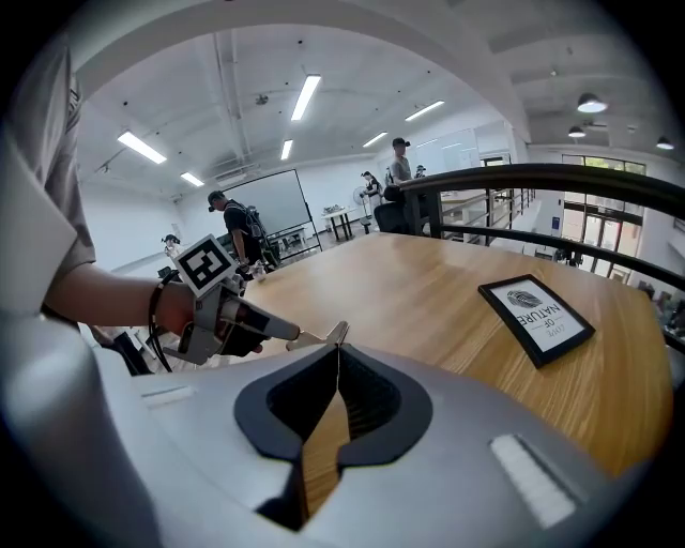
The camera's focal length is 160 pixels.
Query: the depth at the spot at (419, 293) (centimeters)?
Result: 35.2 centimeters
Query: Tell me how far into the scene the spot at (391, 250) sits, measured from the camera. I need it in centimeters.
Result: 65.0 centimeters
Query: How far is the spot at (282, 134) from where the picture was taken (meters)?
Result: 3.829 meters
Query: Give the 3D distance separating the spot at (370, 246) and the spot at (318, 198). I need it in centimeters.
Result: 560.3 centimeters
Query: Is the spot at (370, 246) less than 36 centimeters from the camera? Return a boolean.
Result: false
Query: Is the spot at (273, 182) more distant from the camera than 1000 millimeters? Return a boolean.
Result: true
